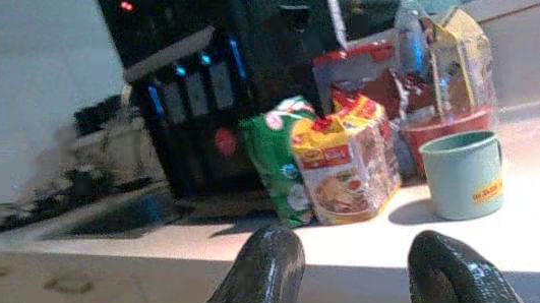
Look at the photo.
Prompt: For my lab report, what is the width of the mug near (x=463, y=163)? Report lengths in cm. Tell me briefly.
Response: Best guess: 7.5 cm.

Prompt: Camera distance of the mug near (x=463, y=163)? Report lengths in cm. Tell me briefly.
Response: Estimated at 41.6 cm.

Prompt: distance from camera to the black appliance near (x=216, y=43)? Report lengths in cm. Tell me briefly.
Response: 58.8 cm, roughly.

